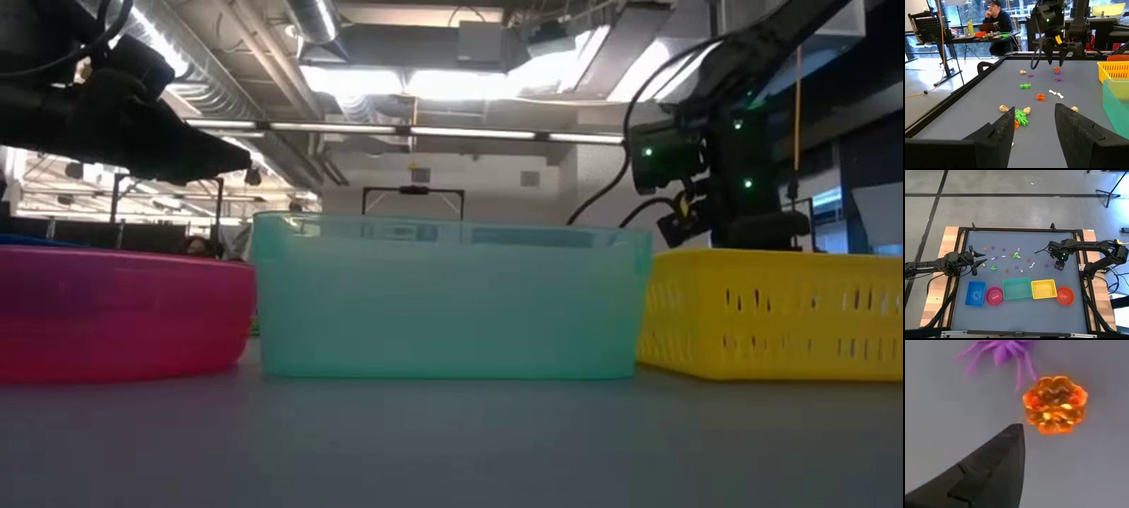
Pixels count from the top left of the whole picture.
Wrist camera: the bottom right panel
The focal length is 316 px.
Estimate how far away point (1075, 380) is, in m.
0.12
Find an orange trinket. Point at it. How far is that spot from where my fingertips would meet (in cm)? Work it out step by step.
Where the fingertips would meet: at (1083, 442), depth ≈ 10.9 cm
Orange trinket: at (1055, 404), depth ≈ 11.7 cm
Forward = object depth - fingertip depth = 11.7 - 10.9 = 0.8 cm
Right of the fingertips ≈ -1.0 cm
Down from the fingertips ≈ -1.3 cm
Distance = √(forward² + right² + down²) = √(0.8² + (-1.0)² + (-1.3)²) = 1.8 cm
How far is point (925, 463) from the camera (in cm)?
13.6
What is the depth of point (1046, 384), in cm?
11.8
